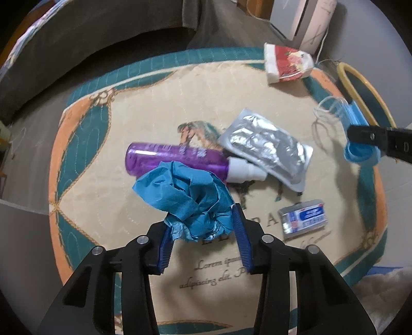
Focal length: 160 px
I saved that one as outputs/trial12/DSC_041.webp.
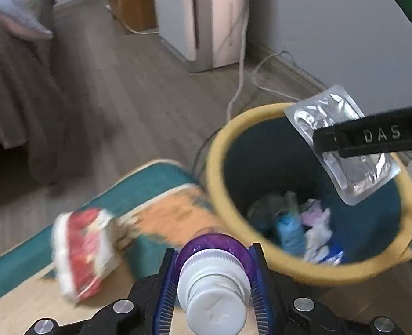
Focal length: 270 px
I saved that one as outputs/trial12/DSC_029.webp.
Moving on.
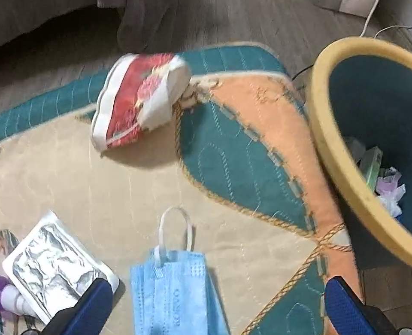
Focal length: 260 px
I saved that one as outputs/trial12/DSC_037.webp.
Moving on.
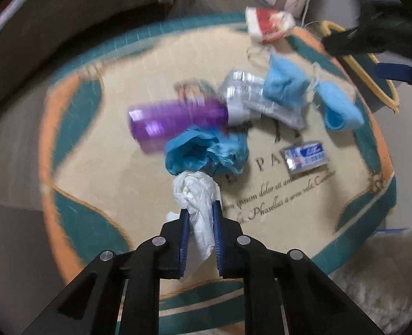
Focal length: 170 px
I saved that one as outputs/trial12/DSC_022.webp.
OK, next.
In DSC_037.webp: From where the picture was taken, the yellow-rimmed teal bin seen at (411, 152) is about 306 mm away.
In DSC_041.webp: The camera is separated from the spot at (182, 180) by 92 mm.
